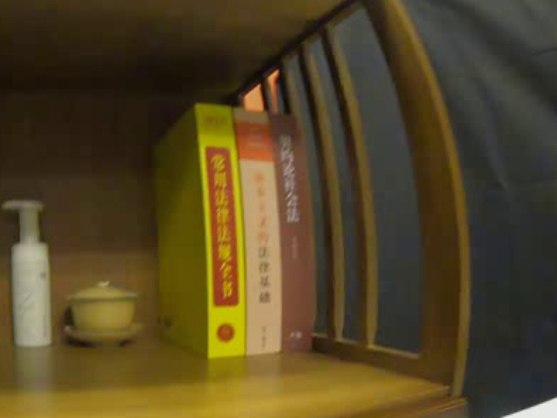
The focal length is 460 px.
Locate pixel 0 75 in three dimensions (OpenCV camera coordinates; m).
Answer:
(-0.312, -0.208, 0.477)

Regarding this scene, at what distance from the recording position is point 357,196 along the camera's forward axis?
1.395 ft

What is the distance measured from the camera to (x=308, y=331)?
1.518ft

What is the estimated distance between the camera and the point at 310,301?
470 millimetres

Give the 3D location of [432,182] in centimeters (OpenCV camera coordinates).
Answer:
(11.9, -2.8, 33.9)

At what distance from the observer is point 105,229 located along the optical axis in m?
0.541

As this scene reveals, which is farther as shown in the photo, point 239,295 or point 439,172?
point 239,295

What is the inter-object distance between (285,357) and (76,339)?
233 mm

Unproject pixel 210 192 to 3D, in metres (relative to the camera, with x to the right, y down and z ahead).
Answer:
(-0.064, -0.018, 0.442)

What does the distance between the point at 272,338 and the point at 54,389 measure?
231mm

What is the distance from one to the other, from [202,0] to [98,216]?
325 millimetres

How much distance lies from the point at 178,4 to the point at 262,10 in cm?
8.4

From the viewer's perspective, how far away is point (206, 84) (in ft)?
2.006

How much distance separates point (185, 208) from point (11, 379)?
26.5cm

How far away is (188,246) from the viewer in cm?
47.1

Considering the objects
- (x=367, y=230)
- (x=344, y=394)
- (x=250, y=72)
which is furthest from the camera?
(x=250, y=72)

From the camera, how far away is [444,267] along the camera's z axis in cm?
32.2

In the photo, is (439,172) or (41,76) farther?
(41,76)

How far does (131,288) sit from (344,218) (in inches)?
10.90

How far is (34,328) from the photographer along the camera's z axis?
434mm

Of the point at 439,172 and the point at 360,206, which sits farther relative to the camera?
the point at 360,206

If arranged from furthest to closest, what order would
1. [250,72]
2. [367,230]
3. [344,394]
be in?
[250,72] → [367,230] → [344,394]

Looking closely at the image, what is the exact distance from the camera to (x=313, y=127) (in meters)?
0.488
